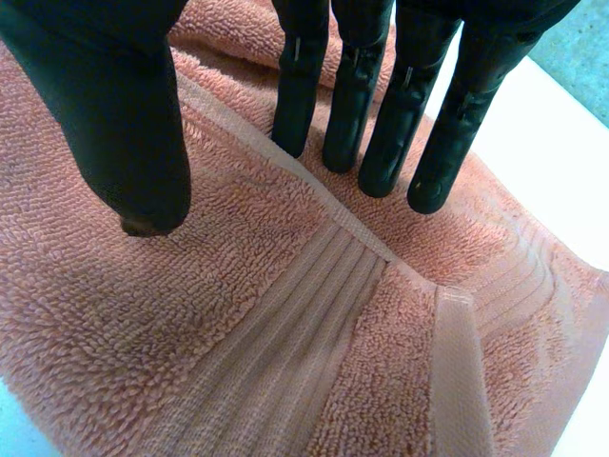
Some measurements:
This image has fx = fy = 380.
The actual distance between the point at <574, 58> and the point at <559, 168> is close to 274 mm.
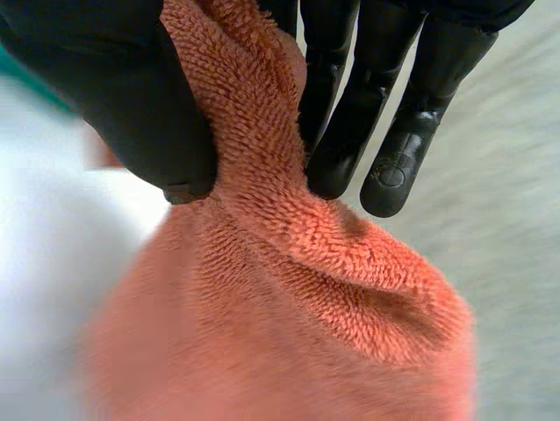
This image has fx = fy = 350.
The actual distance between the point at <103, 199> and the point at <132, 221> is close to 61 mm.
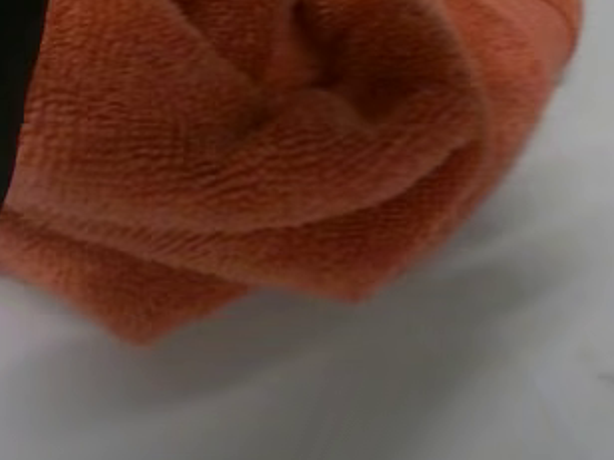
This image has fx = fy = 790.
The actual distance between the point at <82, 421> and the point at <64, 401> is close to 6 mm.
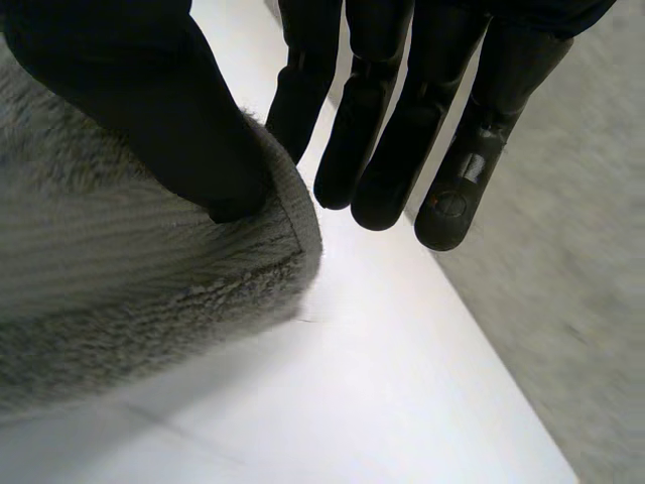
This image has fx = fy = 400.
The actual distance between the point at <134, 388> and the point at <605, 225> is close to 562 mm.
